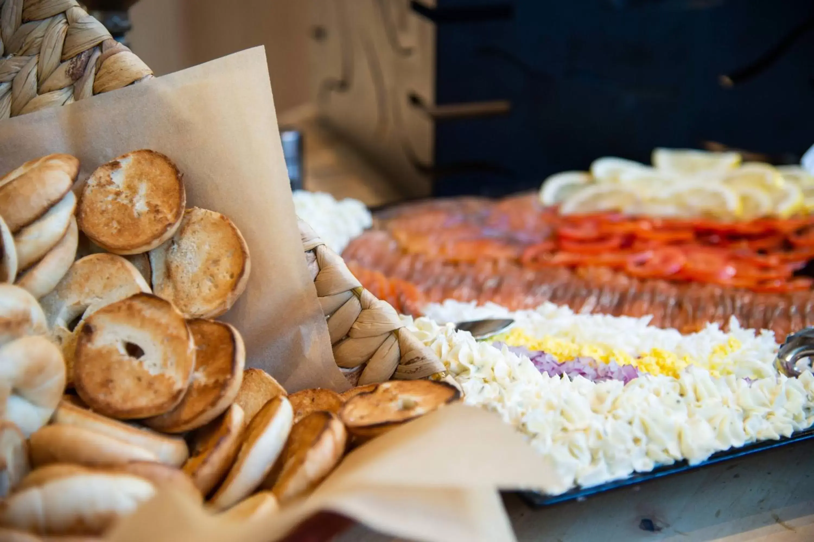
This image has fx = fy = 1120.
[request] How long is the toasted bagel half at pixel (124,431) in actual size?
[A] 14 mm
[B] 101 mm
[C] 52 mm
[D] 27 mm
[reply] B
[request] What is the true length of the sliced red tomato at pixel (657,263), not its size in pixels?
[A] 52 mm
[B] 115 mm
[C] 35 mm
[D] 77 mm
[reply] D
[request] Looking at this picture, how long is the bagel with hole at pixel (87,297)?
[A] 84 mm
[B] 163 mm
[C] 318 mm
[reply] A
